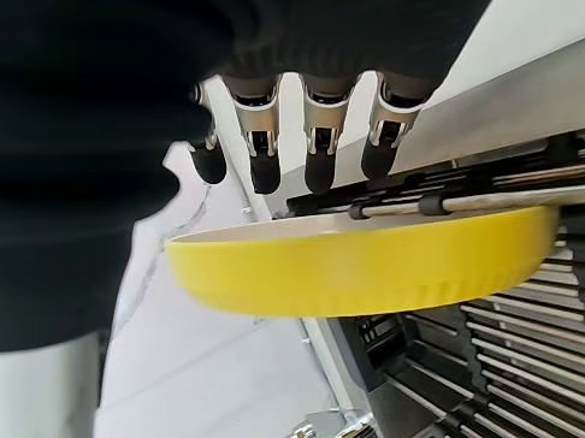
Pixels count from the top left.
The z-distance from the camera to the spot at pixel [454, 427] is 30 centimeters.
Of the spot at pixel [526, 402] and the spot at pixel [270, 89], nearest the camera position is the spot at pixel [270, 89].
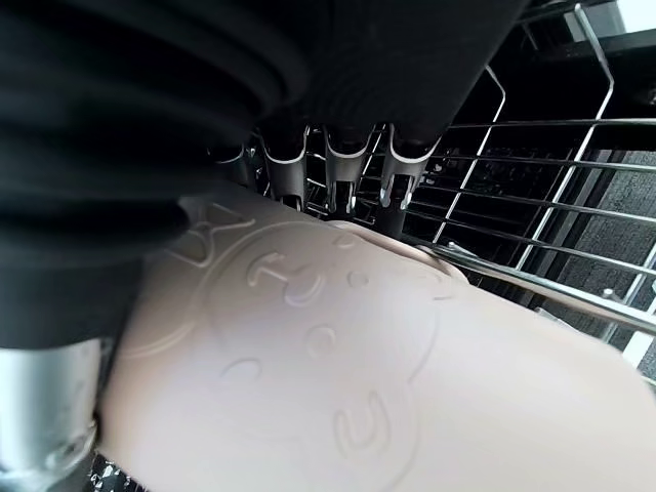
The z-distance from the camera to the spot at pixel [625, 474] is 7 centimeters.
